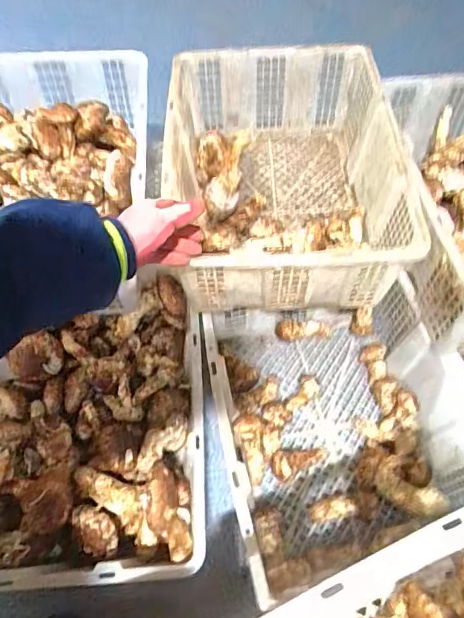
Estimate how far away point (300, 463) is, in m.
0.727
